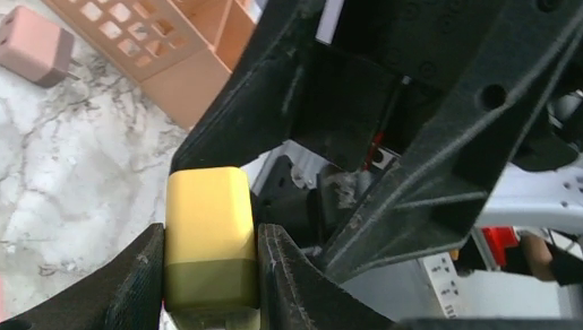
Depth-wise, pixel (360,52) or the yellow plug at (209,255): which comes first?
Looks like the yellow plug at (209,255).
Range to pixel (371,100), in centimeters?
21.1 centimeters from the camera.
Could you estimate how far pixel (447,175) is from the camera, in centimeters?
18.6 centimeters, roughly.
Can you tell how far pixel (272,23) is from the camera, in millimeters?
It's 198 millimeters away.
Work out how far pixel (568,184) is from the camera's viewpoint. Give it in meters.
The depth is 0.483 meters.
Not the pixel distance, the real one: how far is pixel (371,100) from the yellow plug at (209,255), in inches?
roughly 4.3 inches
